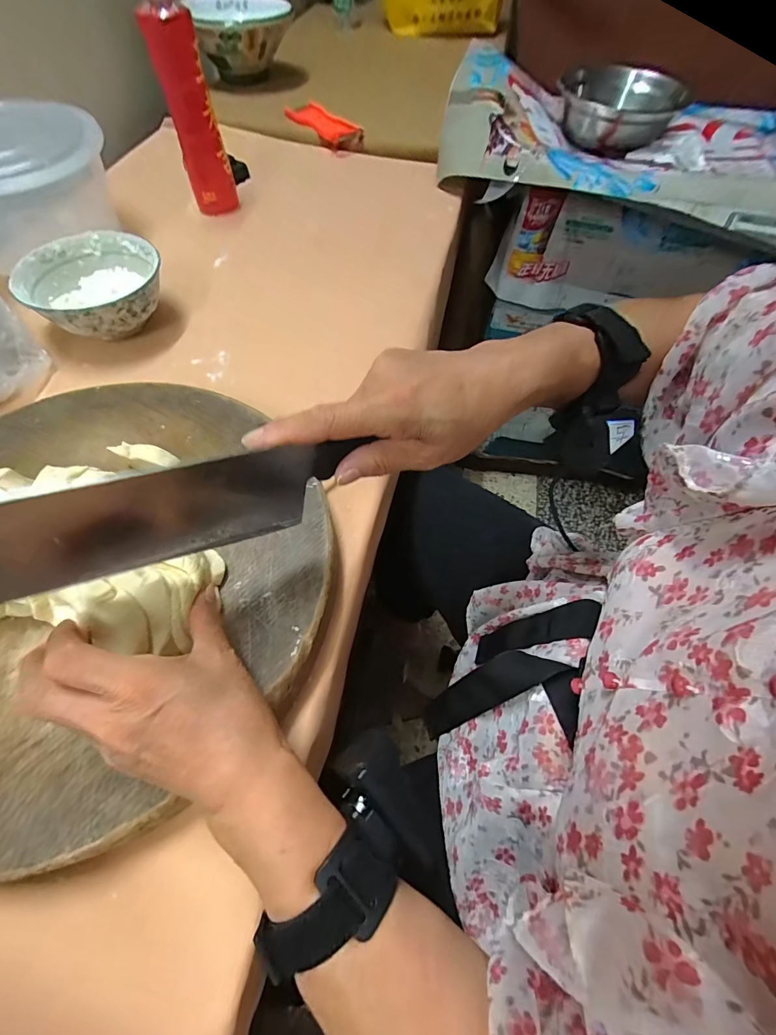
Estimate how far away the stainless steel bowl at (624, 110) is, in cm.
64.9
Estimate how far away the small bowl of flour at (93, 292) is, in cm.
47.2
